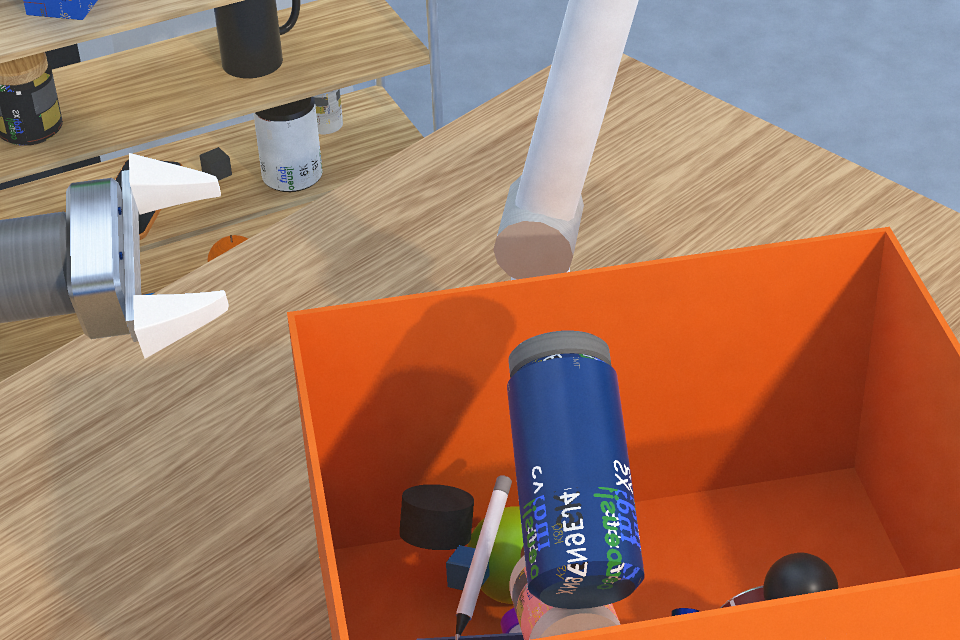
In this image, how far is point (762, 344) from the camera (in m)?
1.259

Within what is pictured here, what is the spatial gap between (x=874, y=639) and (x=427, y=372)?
0.358m

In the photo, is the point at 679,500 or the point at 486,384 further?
the point at 679,500

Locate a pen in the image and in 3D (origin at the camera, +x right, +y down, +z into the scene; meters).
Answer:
(482,553), at (0.002, 0.151, 1.190)

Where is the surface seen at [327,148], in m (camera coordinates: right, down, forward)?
(-0.190, -0.214, 2.304)

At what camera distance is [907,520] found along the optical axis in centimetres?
125.4

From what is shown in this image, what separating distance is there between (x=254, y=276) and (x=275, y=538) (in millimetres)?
307

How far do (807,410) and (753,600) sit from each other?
0.195 metres

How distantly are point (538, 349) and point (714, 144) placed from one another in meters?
0.656

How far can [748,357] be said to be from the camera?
4.147ft

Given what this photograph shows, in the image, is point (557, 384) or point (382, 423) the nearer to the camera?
point (557, 384)

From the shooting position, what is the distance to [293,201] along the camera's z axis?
2.220 m

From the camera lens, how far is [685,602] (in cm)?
125.9

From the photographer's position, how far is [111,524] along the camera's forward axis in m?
1.339

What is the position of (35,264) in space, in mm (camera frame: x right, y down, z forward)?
(-262, -33, 1089)

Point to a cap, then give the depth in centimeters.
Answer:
(436, 517), 121.8 centimeters

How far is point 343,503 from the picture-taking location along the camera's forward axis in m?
1.281

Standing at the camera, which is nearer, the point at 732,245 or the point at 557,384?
the point at 557,384

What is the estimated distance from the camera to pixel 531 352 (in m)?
1.080
